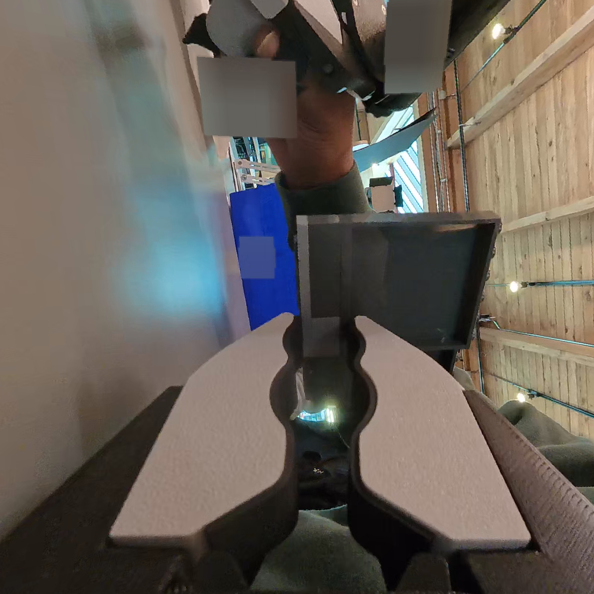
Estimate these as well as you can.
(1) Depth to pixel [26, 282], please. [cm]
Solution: About 10.2 centimeters
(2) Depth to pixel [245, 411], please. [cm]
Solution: About 8.5 centimeters
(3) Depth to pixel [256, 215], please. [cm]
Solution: About 75.5 centimeters
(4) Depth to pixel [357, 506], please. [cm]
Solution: About 6.7 centimeters
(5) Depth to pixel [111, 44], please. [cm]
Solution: About 21.2 centimeters
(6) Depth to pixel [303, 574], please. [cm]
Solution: About 22.6 centimeters
